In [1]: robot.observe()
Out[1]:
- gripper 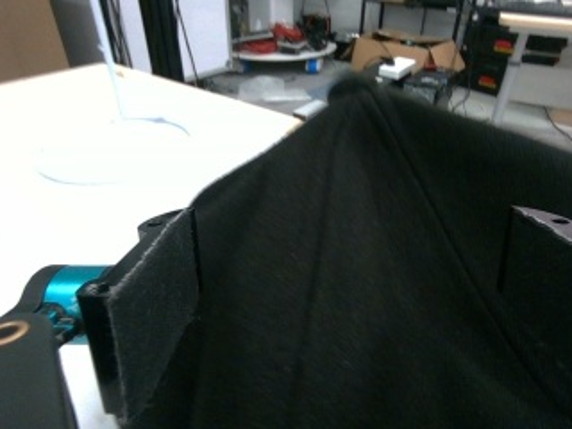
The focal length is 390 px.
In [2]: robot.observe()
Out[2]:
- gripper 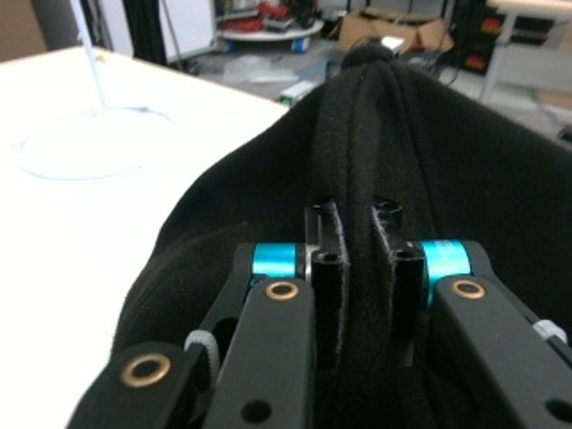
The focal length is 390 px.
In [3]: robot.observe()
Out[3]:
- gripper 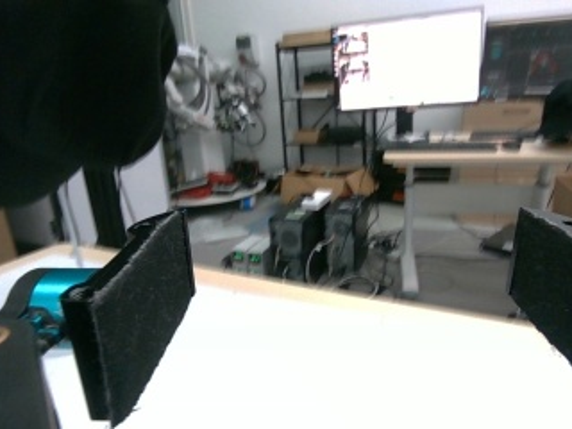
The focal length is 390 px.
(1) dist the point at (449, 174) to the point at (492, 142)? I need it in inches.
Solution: 44.9 inches.
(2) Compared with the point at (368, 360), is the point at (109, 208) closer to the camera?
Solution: No.
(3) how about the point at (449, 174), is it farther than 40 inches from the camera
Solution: Yes.
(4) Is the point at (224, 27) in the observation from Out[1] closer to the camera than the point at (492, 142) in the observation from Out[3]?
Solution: No.
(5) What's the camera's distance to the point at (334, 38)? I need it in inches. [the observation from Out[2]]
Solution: 120.0 inches.
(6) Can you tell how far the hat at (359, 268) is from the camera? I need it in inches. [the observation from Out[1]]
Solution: 4.4 inches.
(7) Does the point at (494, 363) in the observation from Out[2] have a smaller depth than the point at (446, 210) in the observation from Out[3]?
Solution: Yes.
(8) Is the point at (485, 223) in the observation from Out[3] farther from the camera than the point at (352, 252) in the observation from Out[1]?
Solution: Yes.
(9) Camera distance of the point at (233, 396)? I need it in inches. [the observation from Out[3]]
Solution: 13.7 inches.
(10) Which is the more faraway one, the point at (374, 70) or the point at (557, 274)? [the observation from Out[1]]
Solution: The point at (374, 70).
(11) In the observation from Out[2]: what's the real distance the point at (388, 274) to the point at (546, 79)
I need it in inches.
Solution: 73.3 inches.
